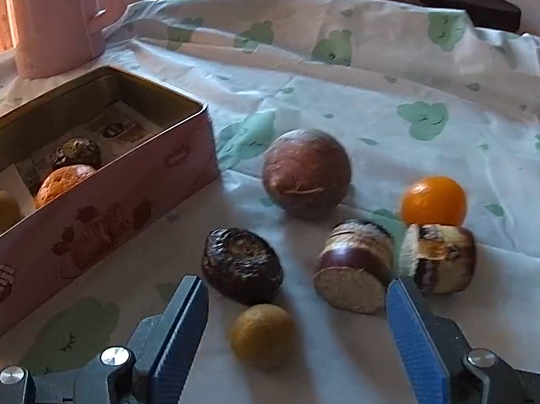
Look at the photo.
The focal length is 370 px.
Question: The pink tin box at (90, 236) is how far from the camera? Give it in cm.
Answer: 17.1 cm

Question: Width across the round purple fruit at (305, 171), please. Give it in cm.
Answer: 4.7 cm

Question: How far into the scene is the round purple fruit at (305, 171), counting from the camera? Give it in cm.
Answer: 18.1 cm

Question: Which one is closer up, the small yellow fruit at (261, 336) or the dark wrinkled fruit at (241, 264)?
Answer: the small yellow fruit

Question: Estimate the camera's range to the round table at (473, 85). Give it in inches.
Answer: 12.6 in

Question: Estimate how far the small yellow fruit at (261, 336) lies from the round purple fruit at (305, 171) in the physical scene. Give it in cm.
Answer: 8.2 cm

